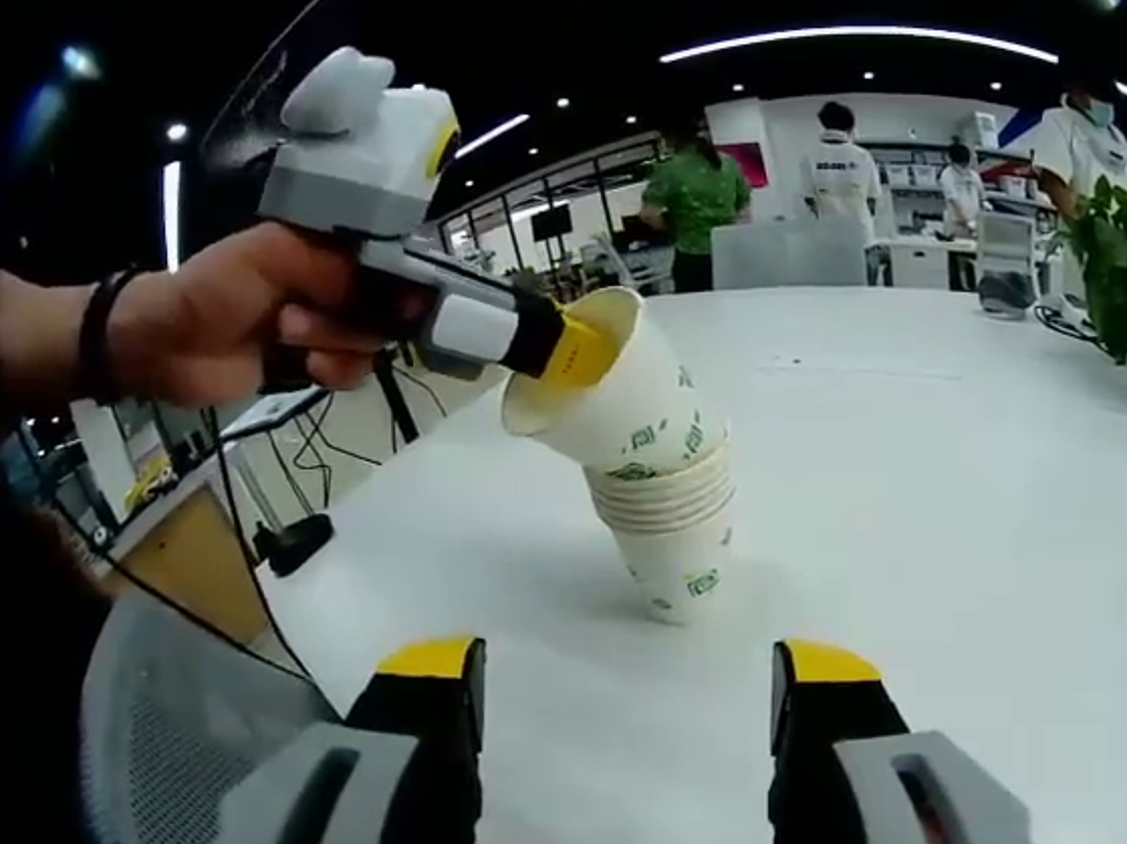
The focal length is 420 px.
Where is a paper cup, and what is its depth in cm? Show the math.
Location: (638, 426)
Edges: (544, 442), (674, 357)
Apparent size = sqrt((674 - 544)^2 + (442 - 357)^2) = 155 px
True size: about 6.4 cm
Depth = focal length * true size / apparent size = 420 * 6.4 / 155 = 17.3 cm
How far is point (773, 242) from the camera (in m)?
1.023
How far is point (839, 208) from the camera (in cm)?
172.6
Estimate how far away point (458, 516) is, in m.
0.385
